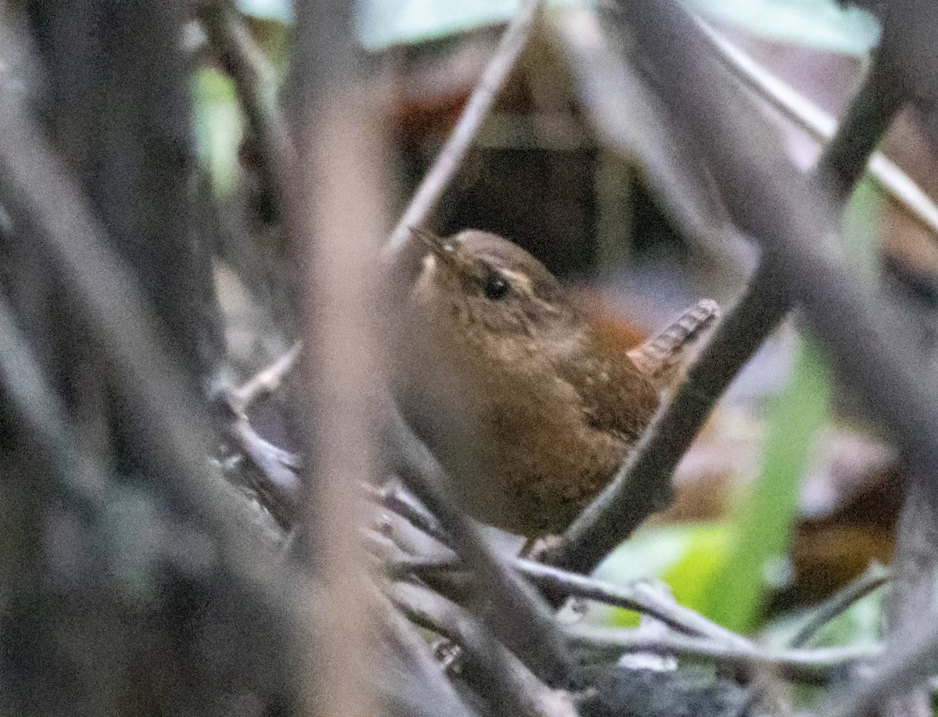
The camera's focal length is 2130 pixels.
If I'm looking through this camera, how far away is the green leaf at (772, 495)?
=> 53.7 cm
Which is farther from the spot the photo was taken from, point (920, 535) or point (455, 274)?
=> Point (455, 274)
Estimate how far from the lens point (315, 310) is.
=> 26.6 cm
